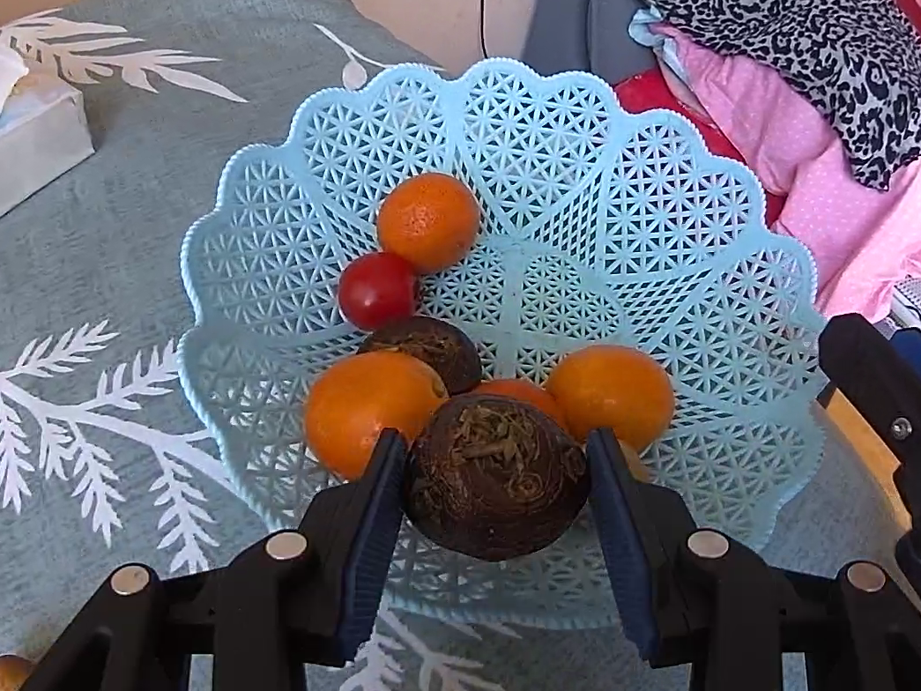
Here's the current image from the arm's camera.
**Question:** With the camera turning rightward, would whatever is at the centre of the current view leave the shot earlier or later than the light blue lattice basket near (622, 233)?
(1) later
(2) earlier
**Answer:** (2)

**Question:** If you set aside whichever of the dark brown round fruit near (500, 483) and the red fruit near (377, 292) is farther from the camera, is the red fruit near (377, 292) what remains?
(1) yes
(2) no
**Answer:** (2)

